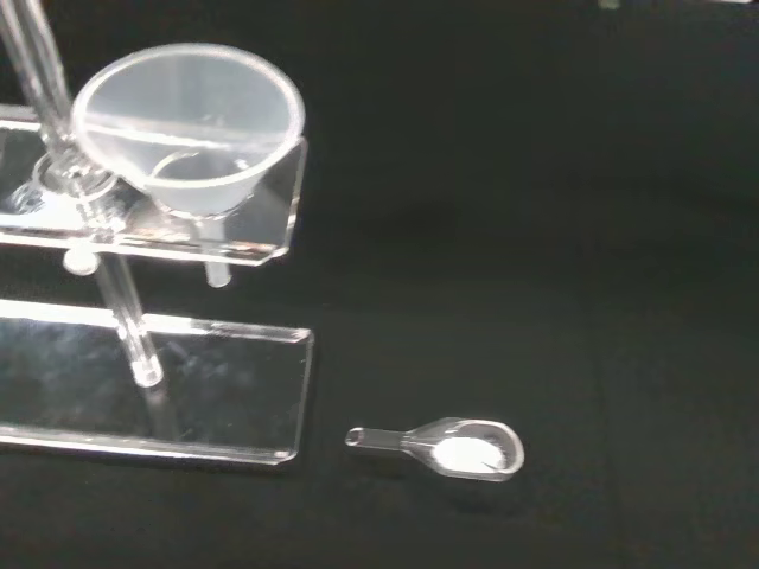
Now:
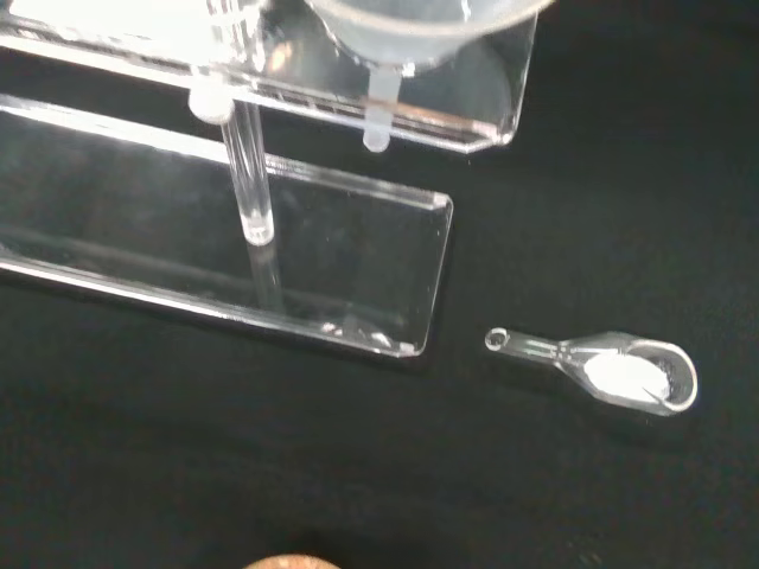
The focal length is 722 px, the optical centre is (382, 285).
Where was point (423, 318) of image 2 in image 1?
[294, 428]
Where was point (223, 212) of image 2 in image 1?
[119, 365]
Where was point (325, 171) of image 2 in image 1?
[204, 322]
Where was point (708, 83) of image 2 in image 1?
[507, 225]
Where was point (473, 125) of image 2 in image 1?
[262, 246]
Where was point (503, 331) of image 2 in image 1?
[359, 429]
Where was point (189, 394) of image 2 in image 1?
[91, 519]
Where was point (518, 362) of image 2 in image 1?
[376, 453]
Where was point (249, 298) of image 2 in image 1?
[143, 432]
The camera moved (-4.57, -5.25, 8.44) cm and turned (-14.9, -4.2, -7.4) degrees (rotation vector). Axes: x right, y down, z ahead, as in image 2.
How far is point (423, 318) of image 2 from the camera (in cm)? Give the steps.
Same point in image 1: (294, 428)
Lens distortion: small
Without the rotation = (294, 428) rotated by (14.9, 4.2, 7.4) degrees = (343, 230)
Parallax in y = 230 - 318 = -88 px
Pixels from centre = 230 - 285 = -55 px
Depth = (focal length * move down - pixels from centre * move ahead) / parallax = (722 * (-5.25) - (-55) * 8.44) / (-88) = (-3790.5 - (-464.2)) / (-88) = -3326.3 / (-88) = 37.8 cm
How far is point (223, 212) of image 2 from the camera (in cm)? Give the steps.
Same point in image 1: (119, 365)
Lens distortion: small
Without the rotation = (119, 365) rotated by (14.9, 4.2, 7.4) degrees = (179, 146)
Parallax in y = 146 - 212 = -66 px
Pixels from centre = 146 - 285 = -139 px
Depth = (focal length * move down - pixels from centre * move ahead) / parallax = (722 * (-5.25) - (-139) * 8.44) / (-66) = (-3790.5 - (-1173.16)) / (-66) = -2617.34 / (-66) = 39.7 cm
